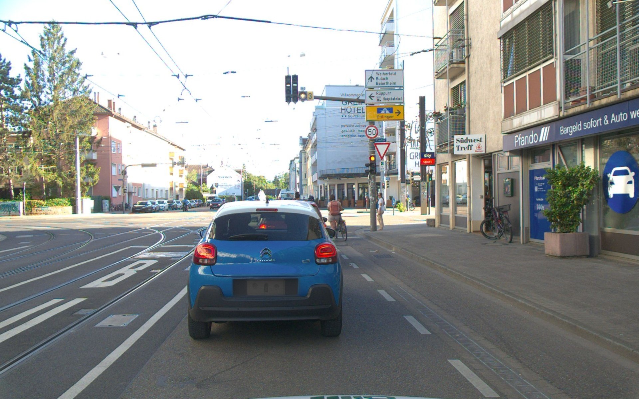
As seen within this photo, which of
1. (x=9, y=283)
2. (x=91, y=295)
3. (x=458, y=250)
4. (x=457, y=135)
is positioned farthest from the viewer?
(x=457, y=135)

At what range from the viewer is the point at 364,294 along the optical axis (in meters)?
8.70

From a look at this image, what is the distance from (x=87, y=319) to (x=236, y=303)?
8.93 feet

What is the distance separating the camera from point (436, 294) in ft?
28.3

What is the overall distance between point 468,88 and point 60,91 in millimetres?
49872

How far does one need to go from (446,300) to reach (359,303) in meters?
1.35

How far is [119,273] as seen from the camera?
1109 centimetres

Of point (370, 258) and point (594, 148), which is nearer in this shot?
point (594, 148)

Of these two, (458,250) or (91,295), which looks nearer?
(91,295)

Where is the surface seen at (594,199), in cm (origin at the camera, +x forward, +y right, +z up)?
(1158, 582, -6)

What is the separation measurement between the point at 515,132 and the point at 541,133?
4.88 ft

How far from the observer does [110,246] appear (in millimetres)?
17286

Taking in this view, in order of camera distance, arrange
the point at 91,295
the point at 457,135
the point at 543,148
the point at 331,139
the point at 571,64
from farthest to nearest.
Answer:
1. the point at 331,139
2. the point at 457,135
3. the point at 543,148
4. the point at 571,64
5. the point at 91,295

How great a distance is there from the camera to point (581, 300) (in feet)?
23.7

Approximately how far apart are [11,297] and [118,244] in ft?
32.7

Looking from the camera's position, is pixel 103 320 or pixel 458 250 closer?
pixel 103 320

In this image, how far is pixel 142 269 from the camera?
37.8 ft

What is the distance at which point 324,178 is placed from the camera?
7216 cm

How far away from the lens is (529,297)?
752cm

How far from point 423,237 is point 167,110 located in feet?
128

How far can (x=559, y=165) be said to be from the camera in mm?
11996

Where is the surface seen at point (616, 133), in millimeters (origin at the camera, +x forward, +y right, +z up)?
(11480, 6236, 1281)

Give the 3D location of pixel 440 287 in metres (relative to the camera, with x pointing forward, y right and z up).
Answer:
(9.23, 1.98, -1.49)
